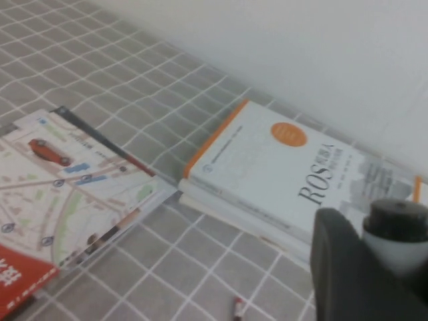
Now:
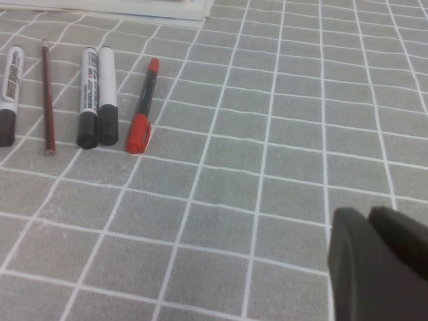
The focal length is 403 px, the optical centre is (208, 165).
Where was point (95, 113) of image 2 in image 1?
out of view
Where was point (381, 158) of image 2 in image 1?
out of view
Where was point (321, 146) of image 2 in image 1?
out of view
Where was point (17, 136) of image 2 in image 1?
out of view
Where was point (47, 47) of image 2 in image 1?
[240, 316]
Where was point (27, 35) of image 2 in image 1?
[222, 276]
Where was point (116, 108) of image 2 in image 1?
out of view
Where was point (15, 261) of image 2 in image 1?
out of view
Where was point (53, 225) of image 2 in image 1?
out of view
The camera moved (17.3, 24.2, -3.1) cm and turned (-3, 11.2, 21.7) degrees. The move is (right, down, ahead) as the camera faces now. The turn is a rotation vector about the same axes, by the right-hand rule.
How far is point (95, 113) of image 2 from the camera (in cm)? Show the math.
Same point in image 1: out of view, so can't triangulate
Depth by eye ≈ 33.9 cm
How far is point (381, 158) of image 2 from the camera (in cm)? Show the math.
Same point in image 1: out of view, so can't triangulate
Depth by eye ≈ 33.2 cm
